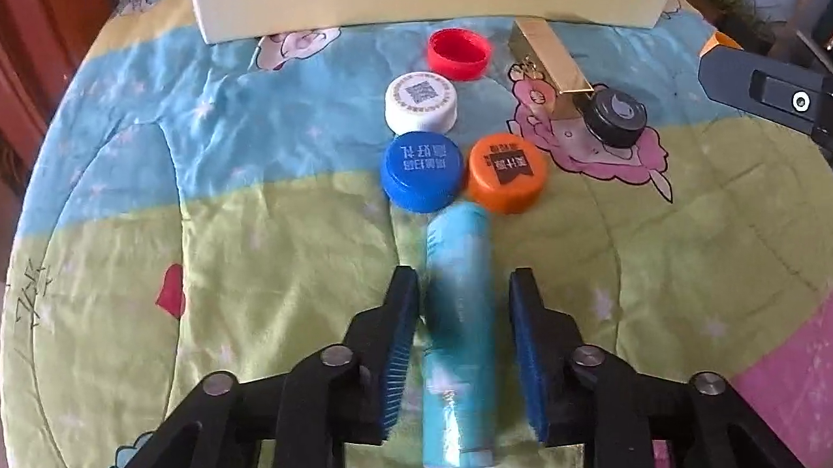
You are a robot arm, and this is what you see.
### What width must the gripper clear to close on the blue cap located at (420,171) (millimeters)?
Roughly 30 millimeters

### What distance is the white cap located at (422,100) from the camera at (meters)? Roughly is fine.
Roughly 0.16 meters

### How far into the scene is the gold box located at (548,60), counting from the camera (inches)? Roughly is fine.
Roughly 7 inches

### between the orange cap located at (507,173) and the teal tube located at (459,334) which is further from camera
The orange cap

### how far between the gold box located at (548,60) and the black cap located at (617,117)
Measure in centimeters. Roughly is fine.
Roughly 4 centimeters

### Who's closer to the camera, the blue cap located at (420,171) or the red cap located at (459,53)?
The blue cap

